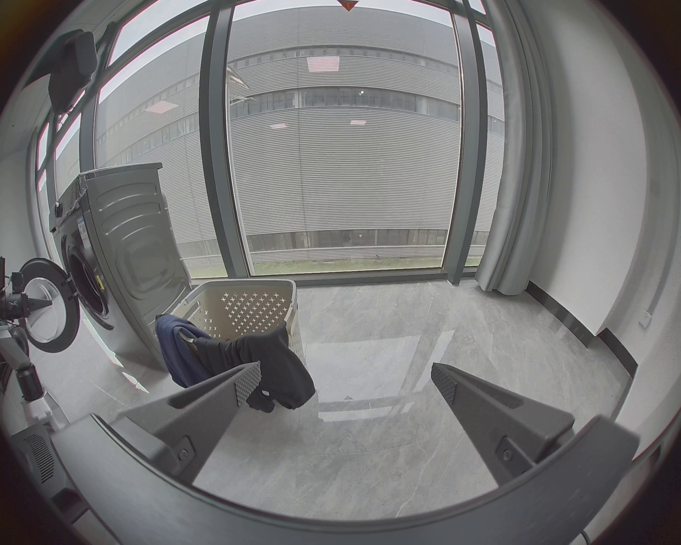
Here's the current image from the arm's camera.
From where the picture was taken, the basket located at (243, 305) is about 63.1 centimeters away.
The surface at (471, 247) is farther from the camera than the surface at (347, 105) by 40.2 centimeters.
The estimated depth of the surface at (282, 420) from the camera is 48.4 centimeters.
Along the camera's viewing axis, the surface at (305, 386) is 42.8 centimeters out.
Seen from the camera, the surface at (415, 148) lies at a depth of 91.8 centimeters.
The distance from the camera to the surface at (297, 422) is 48.3 centimeters.
